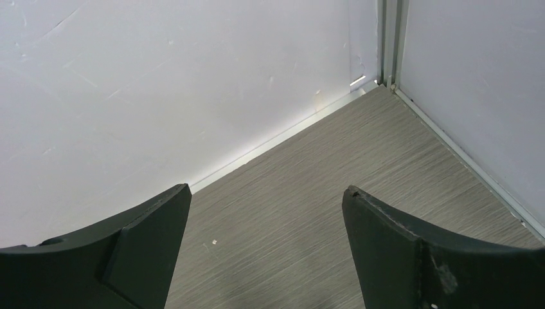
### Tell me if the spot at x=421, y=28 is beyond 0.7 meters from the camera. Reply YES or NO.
NO

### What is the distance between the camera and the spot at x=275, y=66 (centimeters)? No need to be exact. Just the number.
41

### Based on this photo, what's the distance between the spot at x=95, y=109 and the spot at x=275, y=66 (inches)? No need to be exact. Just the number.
10

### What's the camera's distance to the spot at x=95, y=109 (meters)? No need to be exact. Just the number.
0.35

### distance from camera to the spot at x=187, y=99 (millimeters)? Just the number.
395

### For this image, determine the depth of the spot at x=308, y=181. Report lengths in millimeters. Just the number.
462

